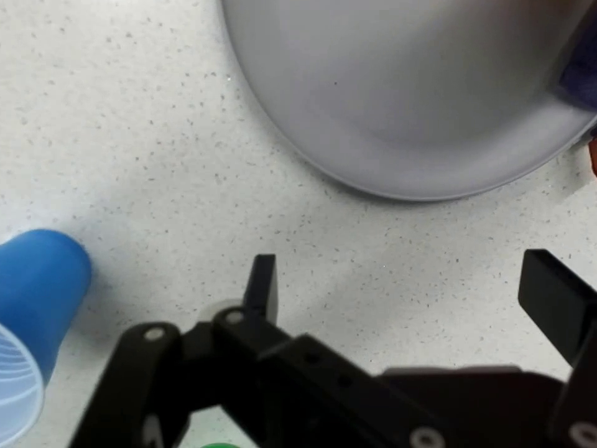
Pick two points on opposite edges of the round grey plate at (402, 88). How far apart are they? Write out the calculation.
Physical size ~ 20.0 cm
Edges: (259, 100), (564, 100)
Apparent size = 564 - 259 = 305 px
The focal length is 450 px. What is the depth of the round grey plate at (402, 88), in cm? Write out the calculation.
Distance from the camera = focal length * physical size / apparent size = 450 * 20.0 / 305 = 29.5 cm
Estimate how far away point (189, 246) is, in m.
0.324
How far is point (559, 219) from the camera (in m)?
0.343
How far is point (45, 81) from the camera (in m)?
0.273
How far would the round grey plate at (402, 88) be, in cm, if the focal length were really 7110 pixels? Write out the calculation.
Distance from the camera = focal length * physical size / apparent size = 7110 * 20.0 / 305 = 466.2 cm
